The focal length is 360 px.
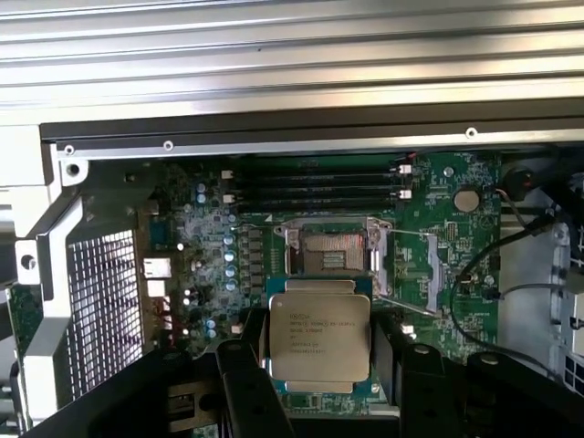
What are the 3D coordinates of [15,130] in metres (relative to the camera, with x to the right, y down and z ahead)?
(-0.135, -0.046, 0.174)

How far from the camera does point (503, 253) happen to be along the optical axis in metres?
0.323

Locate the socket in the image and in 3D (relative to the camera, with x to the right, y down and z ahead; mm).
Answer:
(332,251), at (36, 25, 316)

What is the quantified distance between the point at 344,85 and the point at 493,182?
0.510ft

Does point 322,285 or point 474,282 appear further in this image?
point 474,282

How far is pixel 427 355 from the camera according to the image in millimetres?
98

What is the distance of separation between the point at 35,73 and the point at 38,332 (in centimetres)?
27.9

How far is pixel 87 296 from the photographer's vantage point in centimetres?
21.9

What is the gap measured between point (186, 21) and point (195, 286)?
9.77 inches

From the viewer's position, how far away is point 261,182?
0.318m

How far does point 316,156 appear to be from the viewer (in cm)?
31.3

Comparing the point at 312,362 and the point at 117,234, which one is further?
the point at 117,234

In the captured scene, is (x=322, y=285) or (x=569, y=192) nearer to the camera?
(x=322, y=285)

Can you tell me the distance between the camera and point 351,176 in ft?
1.021

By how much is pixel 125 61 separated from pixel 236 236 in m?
0.199

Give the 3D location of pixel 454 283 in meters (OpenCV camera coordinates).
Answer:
(0.135, 0.050, 0.296)

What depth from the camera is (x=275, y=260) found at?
1.066ft

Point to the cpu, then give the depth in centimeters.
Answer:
(318, 332), 13.6 centimeters

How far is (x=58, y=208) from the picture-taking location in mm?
188
